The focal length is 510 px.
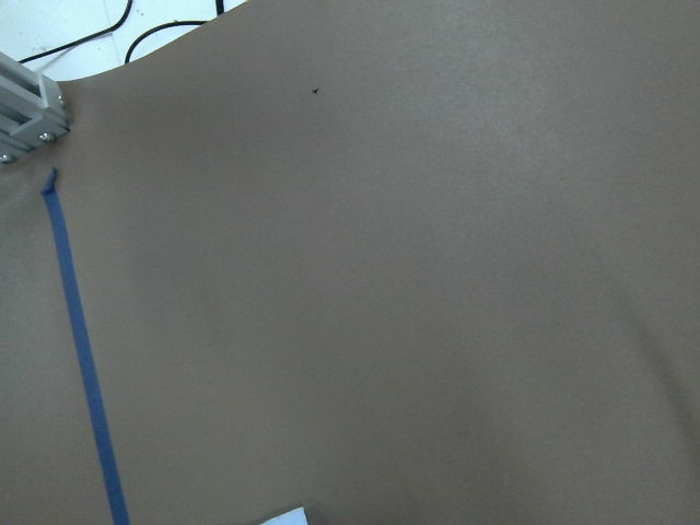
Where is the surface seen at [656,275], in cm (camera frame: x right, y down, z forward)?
(14.0, 0.7, 23.2)

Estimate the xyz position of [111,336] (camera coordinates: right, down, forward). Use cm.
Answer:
(-14.3, 4.5, 30.0)

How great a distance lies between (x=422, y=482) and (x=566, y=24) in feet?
0.791

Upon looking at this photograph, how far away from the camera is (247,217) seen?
11.46 inches

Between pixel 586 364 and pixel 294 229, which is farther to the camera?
pixel 294 229

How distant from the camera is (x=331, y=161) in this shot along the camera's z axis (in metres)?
0.284

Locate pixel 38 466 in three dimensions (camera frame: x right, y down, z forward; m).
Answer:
(-0.185, 0.122, 0.298)

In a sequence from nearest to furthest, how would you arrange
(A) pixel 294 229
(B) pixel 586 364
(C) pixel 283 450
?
(B) pixel 586 364 < (C) pixel 283 450 < (A) pixel 294 229

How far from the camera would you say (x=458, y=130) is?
26.8 centimetres

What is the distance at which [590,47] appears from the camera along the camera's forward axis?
25.8 centimetres

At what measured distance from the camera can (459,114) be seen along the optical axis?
26.9 cm

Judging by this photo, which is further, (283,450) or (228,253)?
(228,253)

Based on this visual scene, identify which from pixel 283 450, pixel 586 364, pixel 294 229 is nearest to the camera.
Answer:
pixel 586 364

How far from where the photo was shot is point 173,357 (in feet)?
0.942

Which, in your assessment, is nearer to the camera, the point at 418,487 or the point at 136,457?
the point at 418,487

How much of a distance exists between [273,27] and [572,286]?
0.227m

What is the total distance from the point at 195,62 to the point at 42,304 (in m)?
0.180

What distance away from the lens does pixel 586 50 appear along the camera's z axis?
0.846 feet

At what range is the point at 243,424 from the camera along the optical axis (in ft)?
0.883

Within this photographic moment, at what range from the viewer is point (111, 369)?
29.7 centimetres

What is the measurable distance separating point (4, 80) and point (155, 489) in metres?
0.243

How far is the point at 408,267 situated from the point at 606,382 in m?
0.105

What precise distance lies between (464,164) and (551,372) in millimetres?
111
